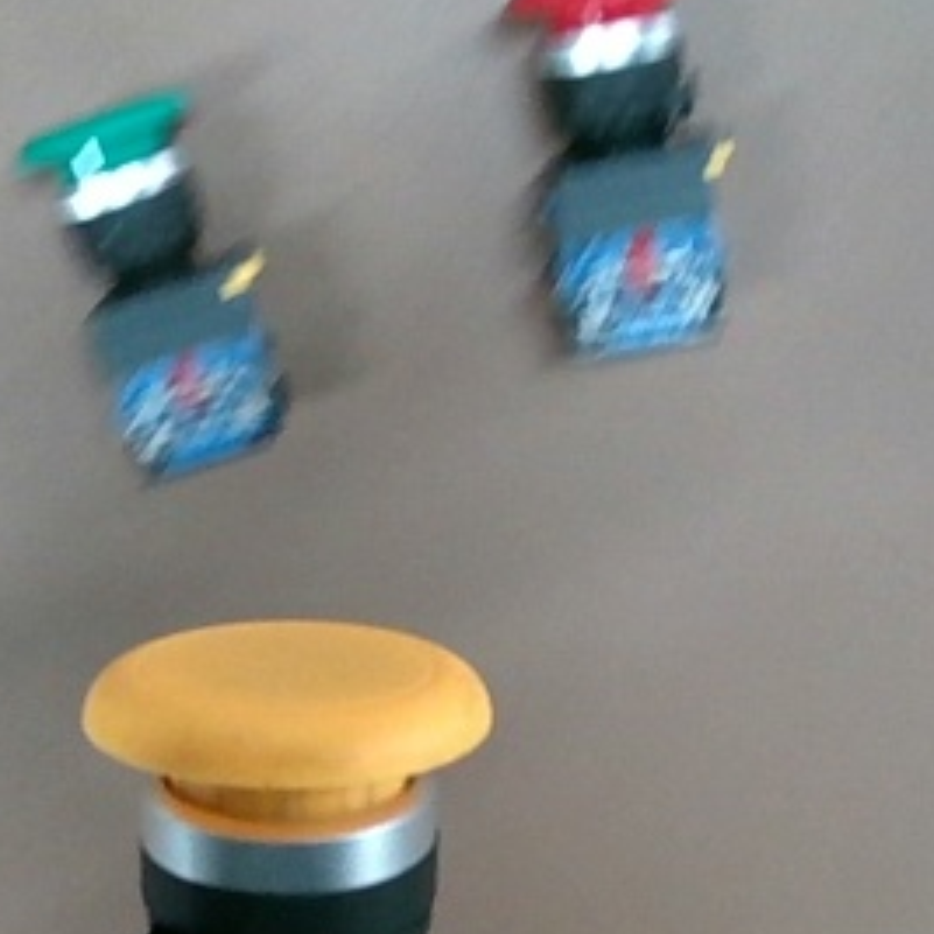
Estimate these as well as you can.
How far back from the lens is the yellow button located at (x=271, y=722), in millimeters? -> 127 millimeters
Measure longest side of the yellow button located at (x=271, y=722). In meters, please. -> 0.039 meters
